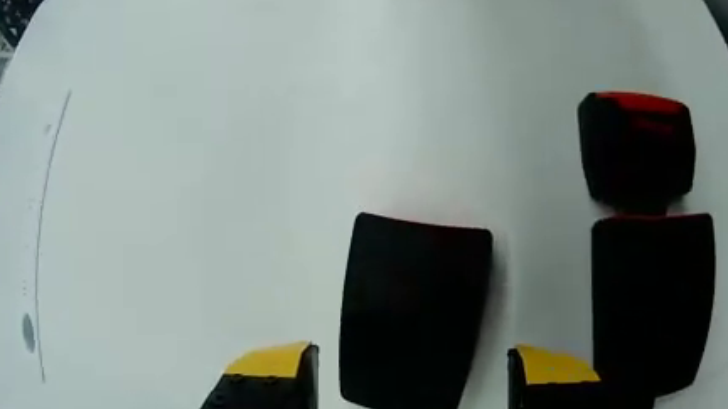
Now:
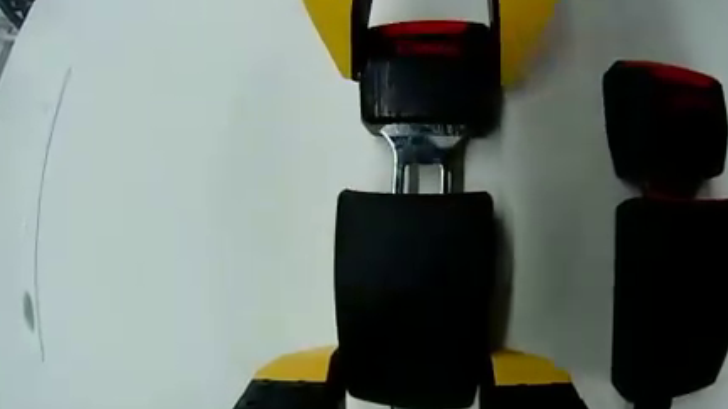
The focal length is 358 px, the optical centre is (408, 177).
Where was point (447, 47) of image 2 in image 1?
moved
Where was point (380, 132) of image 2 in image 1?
moved
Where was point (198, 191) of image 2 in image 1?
[202, 211]
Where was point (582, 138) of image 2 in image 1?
[559, 163]
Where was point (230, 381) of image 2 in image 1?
hidden
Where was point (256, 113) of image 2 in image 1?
[258, 139]
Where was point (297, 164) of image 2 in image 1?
[297, 187]
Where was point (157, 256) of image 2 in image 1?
[162, 272]
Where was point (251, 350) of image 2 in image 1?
hidden
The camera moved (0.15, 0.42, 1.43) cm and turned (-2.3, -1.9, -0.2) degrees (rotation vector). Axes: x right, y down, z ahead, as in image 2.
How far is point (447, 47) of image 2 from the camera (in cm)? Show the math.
Match in image 1: it moved, so can't triangulate
Depth: about 12.4 cm
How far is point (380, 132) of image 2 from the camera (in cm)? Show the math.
Match in image 1: it moved, so can't triangulate
Depth: about 13.5 cm
